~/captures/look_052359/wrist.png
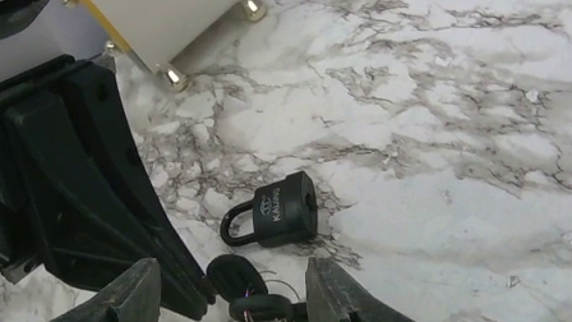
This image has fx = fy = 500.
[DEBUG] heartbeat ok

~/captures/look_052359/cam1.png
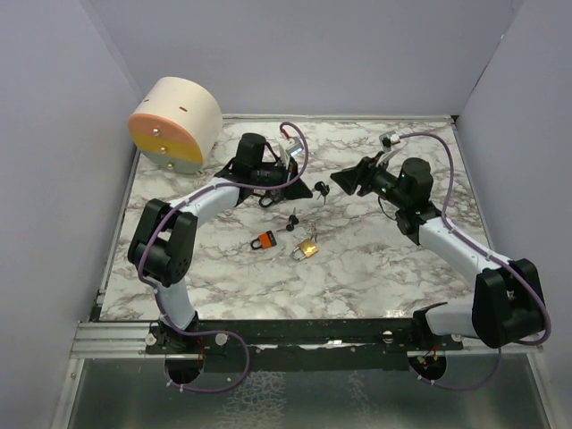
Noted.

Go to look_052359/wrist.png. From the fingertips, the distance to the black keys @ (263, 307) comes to 6.9 centimeters.
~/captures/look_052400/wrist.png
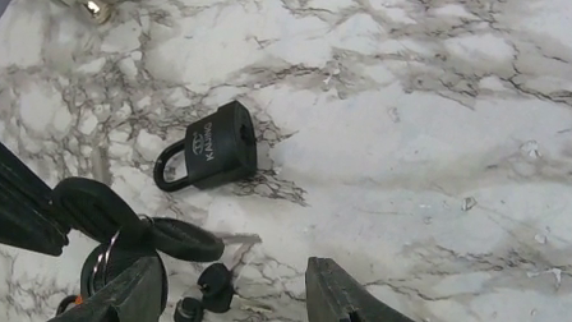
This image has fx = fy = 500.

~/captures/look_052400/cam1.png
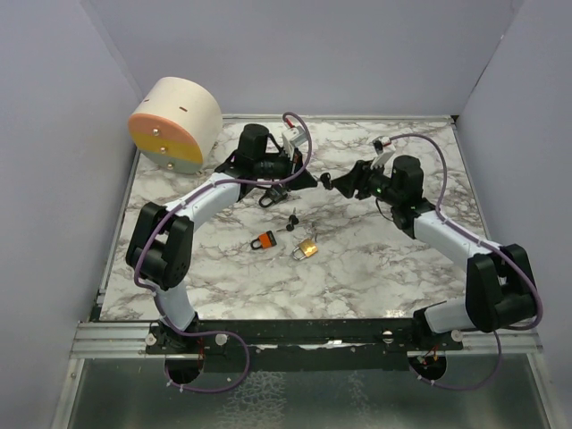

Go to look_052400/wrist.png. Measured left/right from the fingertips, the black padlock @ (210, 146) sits 2.4 centimeters left.
